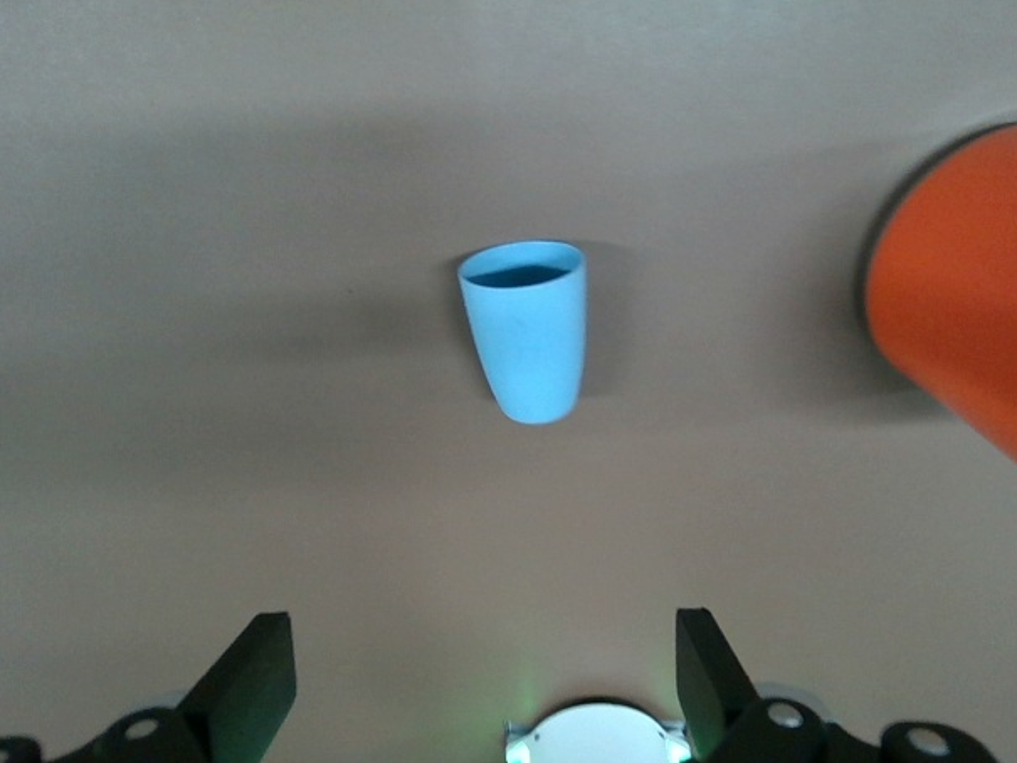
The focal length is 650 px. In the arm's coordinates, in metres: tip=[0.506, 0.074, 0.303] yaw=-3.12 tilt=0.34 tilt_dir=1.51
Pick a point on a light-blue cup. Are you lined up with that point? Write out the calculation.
Light-blue cup: pixel (533, 358)
Going straight down, the gripper lands at: (515, 302)
Gap right in the image ≈ 0.010 m
Gap up in the image ≈ -0.040 m
Image right, in the arm's axes = (cos(yaw), sin(yaw)) = (cos(-3.12), sin(-3.12)) = (-1.000, -0.022)
Image up, in the arm's axes = (-sin(yaw), cos(yaw)) = (0.022, -1.000)
Move = gap right × image right + gap up × image up = 0.010 × (-1.000, -0.022) + (-0.040) × (0.022, -1.000) = (-0.011, 0.040) m
New position = tip + move = (0.506, 0.074) + (-0.011, 0.040) = (0.495, 0.114) m
Distance to move = √((-0.011)² + 0.040²) = 0.041 m
Lined up (within 0.02 m)? 0.041 ≥ 0.02, so no
